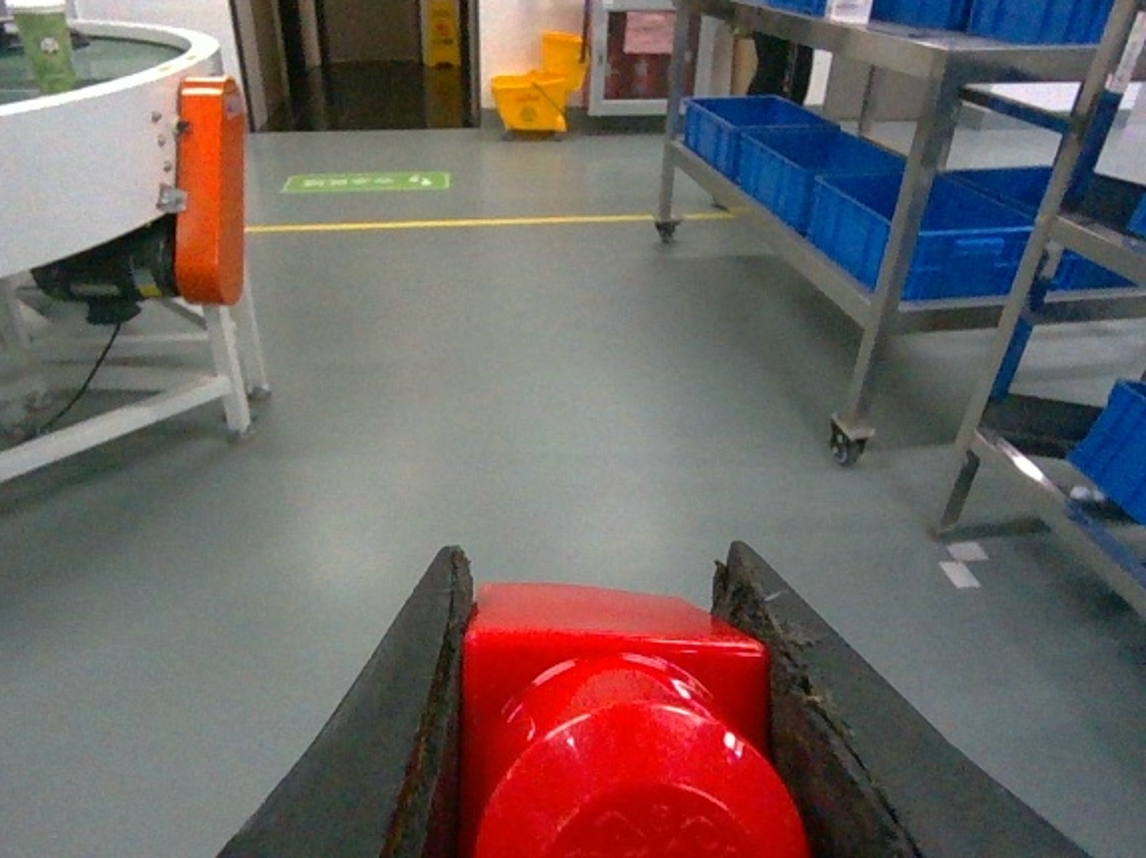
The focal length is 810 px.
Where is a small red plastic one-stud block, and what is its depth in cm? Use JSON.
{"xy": [615, 707], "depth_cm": 7.0}
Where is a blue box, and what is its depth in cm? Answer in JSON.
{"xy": [779, 164], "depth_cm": 213.7}
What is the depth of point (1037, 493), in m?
1.367
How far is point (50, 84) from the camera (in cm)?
141.3
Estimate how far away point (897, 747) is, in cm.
6.7
